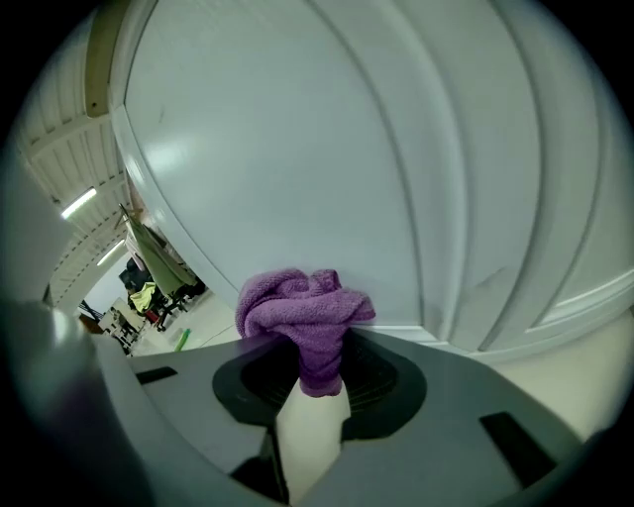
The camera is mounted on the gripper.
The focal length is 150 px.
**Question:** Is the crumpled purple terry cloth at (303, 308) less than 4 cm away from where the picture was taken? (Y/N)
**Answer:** N

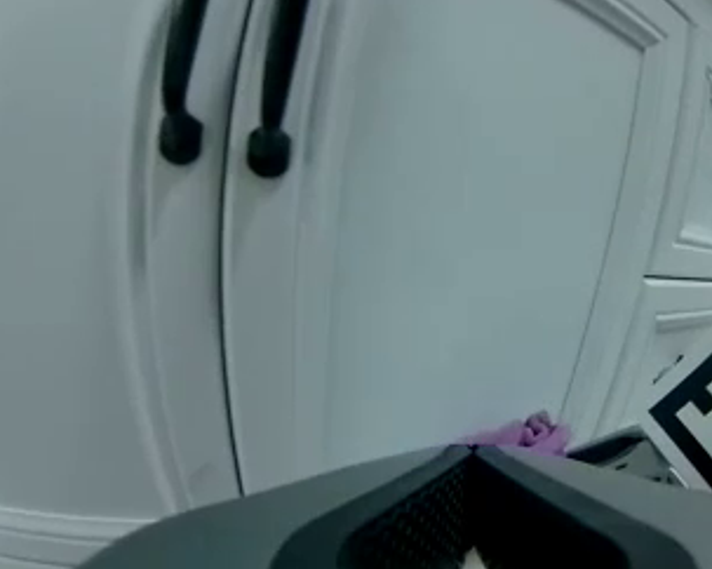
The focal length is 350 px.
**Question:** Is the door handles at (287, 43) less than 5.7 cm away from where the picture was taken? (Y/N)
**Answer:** N

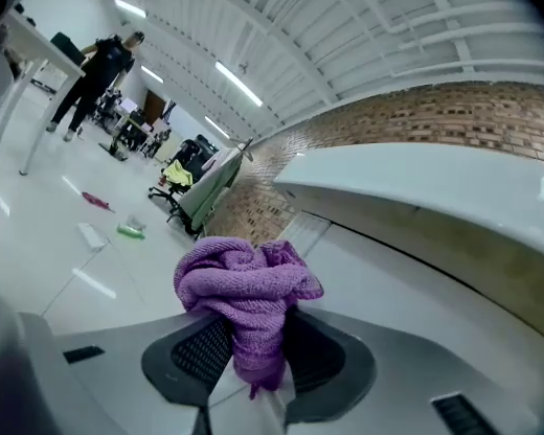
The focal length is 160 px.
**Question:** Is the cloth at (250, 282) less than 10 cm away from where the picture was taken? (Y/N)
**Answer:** Y

